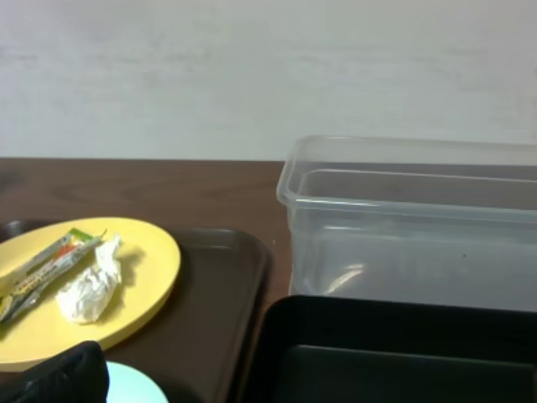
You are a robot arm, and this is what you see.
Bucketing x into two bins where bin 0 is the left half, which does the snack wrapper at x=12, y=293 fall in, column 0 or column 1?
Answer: Column 0
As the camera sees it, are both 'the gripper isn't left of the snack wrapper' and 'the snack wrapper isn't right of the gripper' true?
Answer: Yes
